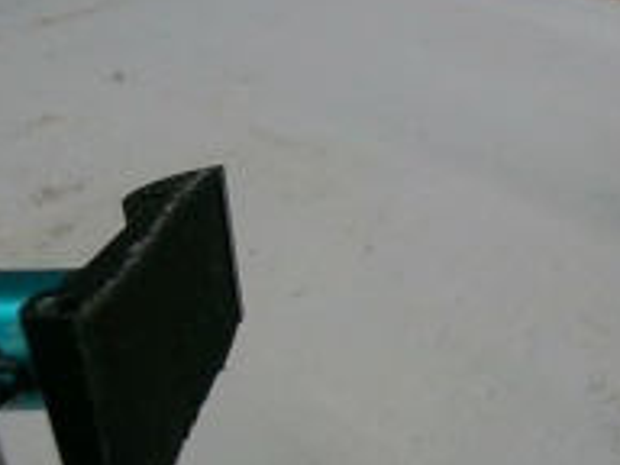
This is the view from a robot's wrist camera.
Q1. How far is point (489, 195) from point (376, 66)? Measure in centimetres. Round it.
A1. about 14 cm

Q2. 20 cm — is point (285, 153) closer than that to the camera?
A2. no

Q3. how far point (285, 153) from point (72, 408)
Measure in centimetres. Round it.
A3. about 26 cm

